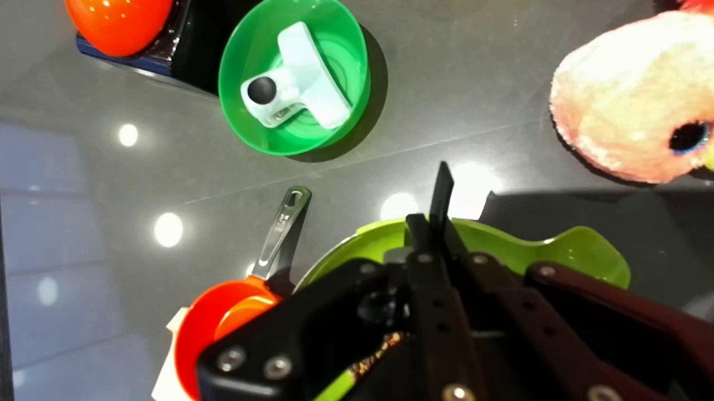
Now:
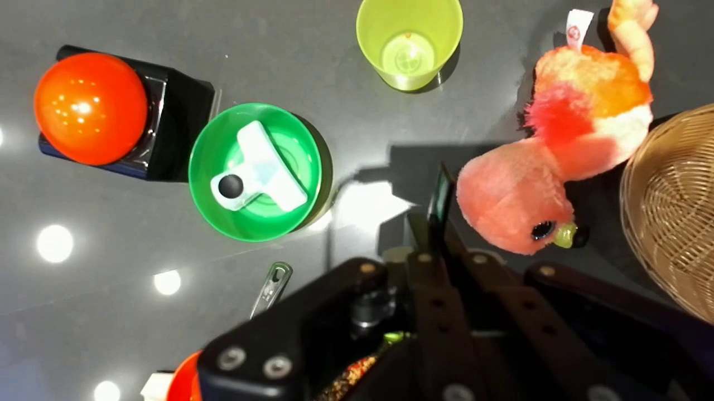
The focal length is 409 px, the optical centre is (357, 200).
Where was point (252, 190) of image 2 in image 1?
[287, 97]
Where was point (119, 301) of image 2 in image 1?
[152, 229]
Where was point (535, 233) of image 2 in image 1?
[676, 142]
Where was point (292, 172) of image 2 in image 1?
[337, 83]
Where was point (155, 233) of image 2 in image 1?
[191, 157]
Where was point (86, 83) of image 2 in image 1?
out of view
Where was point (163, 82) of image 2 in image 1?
out of view
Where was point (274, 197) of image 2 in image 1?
[316, 114]
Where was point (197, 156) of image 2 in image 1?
[232, 58]
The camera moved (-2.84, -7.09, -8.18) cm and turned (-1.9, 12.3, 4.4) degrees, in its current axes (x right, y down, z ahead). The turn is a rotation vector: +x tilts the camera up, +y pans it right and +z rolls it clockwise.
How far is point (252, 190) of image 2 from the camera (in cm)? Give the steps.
In image 1: (287, 97)
Lens distortion: small
Without the rotation = (287, 97) rotated by (1.9, -12.3, -4.4) degrees = (181, 85)
Parallax in y = 85 - 190 = -105 px
Pixels from centre = 85 - 200 = -115 px
Depth = (focal length * move down - pixels from centre * move ahead) / parallax = (409 * (-7.09) - (-115) * (-8.18)) / (-105) = (-2899.81 - 940.7) / (-105) = -3840.51 / (-105) = 36.6 cm
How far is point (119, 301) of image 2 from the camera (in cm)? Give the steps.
In image 1: (152, 229)
Lens distortion: small
Without the rotation = (152, 229) rotated by (1.9, -12.3, -4.4) degrees = (31, 240)
Parallax in x = 31 - 119 = -88 px
Pixels from centre = 31 - 357 = -326 px
Depth = (focal length * move right - pixels from centre * move ahead) / parallax = (409 * (-2.84) - (-326) * (-8.18)) / (-88) = (-1161.56 - 2666.68) / (-88) = -3828.24 / (-88) = 43.5 cm
